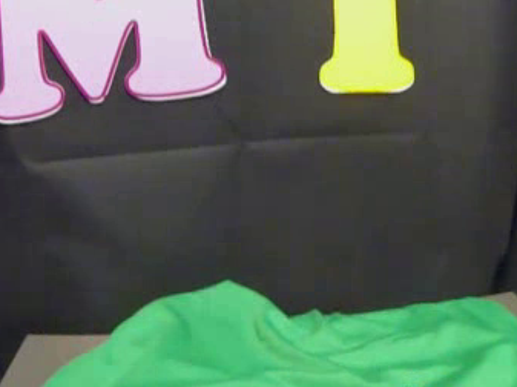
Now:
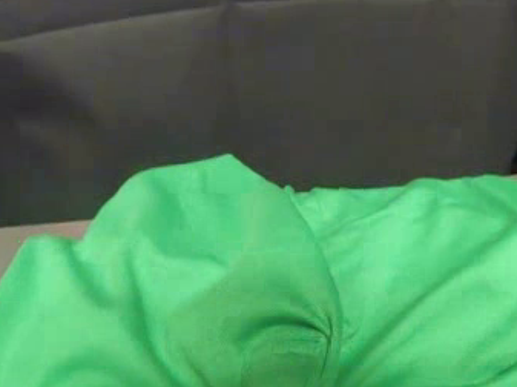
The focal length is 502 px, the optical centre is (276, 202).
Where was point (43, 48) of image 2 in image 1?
[73, 174]
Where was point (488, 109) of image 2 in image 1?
[470, 233]
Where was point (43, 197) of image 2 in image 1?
[66, 309]
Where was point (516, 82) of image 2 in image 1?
[495, 205]
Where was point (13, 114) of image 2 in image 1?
[40, 230]
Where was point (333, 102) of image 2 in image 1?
[331, 230]
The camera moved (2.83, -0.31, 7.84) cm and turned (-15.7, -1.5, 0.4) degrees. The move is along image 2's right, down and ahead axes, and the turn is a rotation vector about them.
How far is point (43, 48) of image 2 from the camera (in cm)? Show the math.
Match in image 1: (73, 174)
Lens distortion: too large to triangulate
Estimated depth ≈ 59.6 cm
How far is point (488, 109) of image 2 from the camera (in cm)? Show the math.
Match in image 1: (470, 233)
Lens distortion: too large to triangulate
Estimated depth ≈ 75.6 cm
